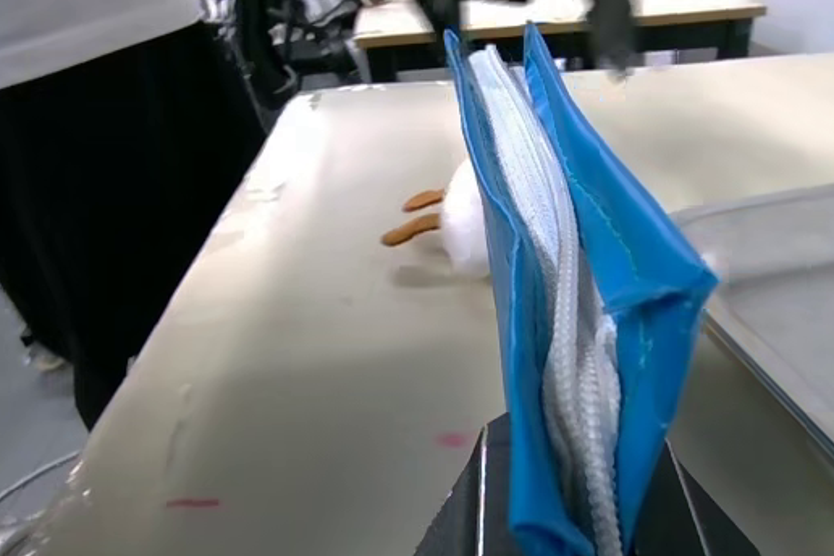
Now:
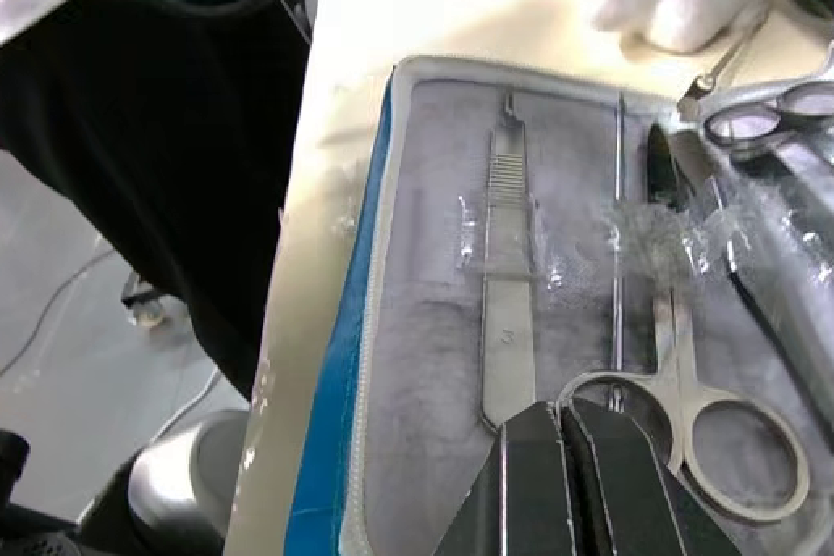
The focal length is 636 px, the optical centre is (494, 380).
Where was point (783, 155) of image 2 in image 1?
hidden
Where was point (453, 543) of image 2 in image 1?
on the gripper
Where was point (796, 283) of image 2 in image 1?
out of view
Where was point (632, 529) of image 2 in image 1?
on the gripper
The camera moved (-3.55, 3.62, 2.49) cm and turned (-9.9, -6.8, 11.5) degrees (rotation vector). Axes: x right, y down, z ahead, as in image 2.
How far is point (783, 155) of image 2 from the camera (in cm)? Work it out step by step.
In image 1: hidden, so can't triangulate
Depth by eye ≈ 15.6 cm
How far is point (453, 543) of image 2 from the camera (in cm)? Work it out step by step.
In image 1: it moves with the camera, so can't triangulate
Depth by eye ≈ 6.5 cm
